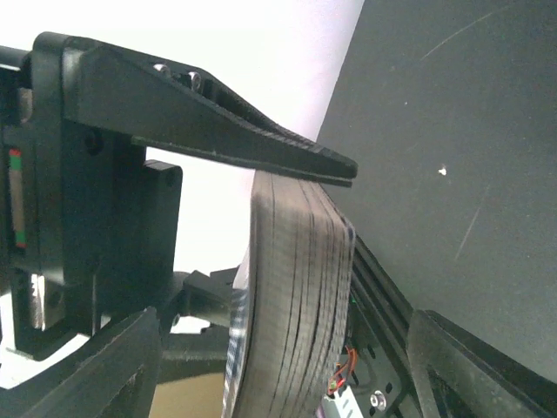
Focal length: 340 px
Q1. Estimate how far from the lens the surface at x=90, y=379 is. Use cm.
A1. 6.2

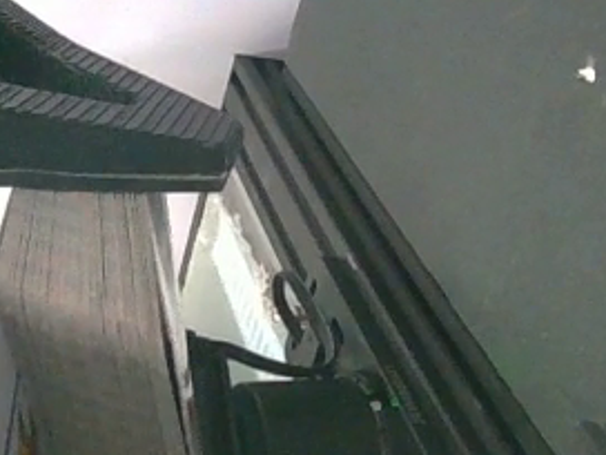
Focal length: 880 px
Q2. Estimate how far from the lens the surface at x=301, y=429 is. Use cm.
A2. 34.8

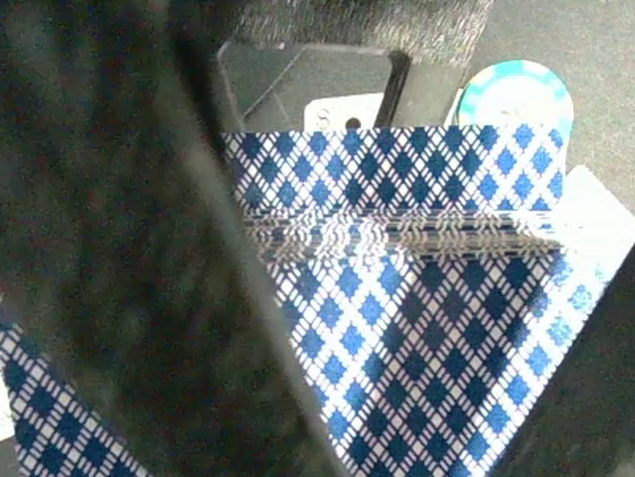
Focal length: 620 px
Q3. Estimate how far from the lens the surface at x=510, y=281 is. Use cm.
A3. 6.4

